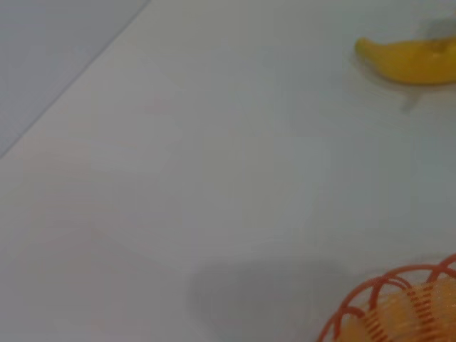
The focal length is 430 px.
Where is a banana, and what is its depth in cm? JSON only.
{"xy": [410, 62], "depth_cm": 38.1}
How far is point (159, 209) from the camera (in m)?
0.355
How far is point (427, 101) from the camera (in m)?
0.381
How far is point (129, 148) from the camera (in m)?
0.409
